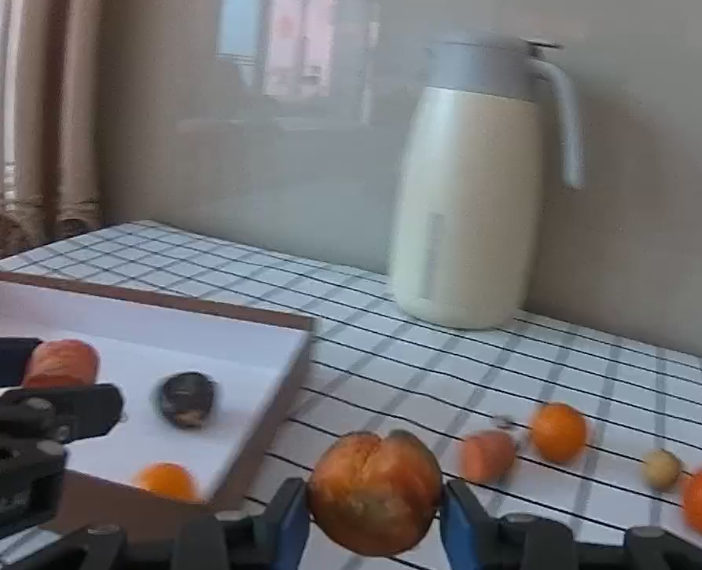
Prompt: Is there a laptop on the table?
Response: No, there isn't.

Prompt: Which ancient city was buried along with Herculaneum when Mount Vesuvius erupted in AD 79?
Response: Pompeii was buried by that eruption.

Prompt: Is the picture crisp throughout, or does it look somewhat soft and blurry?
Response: It looks somewhat soft and blurry.

Prompt: The dark fruit located at x=190, y=400 — depth?
Response: Close to 34.3 centimetres.

Prompt: Estimate the depth separation of the spot at pixel x=627, y=131 relative to the spot at pixel x=567, y=474.
Response: About 19.4 centimetres further away.

Prompt: What's the depth of the spot at pixel x=207, y=23 in this frame?
Response: That's 73.3 centimetres.

Prompt: For this image, is the spot at pixel x=649, y=176 less than 120 centimetres away from the camera? Reply YES or NO.
Response: YES.

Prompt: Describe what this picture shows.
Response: A gripper holds a round reddish-orange object over a table with a checked cloth, where there are a pale jug, a white-lined open box and several small fruit-like objects.

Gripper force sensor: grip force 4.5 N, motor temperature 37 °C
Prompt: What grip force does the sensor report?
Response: The sensor reports a grip force of 4.5 N.

